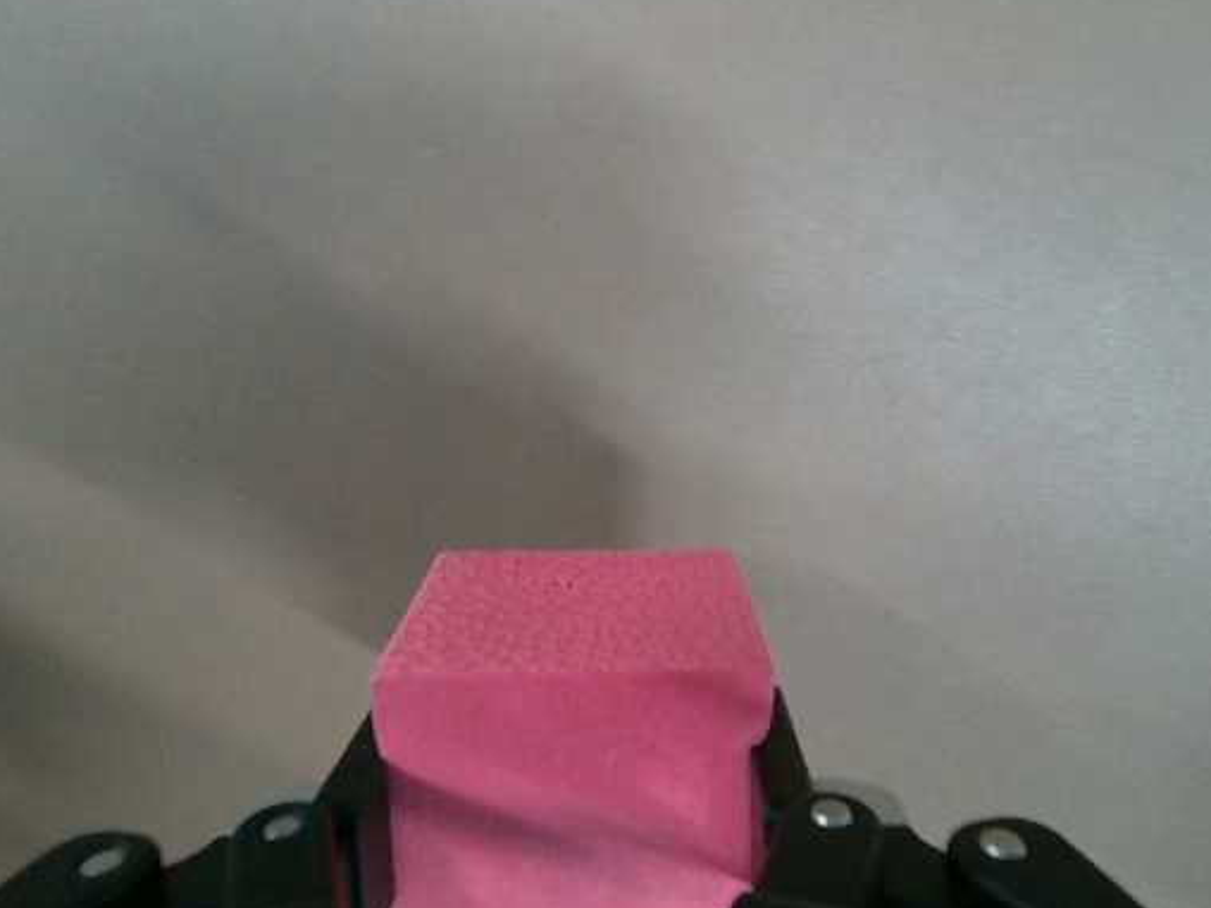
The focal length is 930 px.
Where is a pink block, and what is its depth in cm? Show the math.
Pixel: (570, 701)
Edge pixels: (382, 754), (749, 754)
Span in the image = 749 - 382 = 367 px
Physical span ≈ 5.3 cm
Distance = focal length × physical span / span in the image = 930 × 5.3 / 367 = 13.4 cm
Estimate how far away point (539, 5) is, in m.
0.212
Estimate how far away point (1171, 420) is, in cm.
22.1
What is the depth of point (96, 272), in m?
0.229
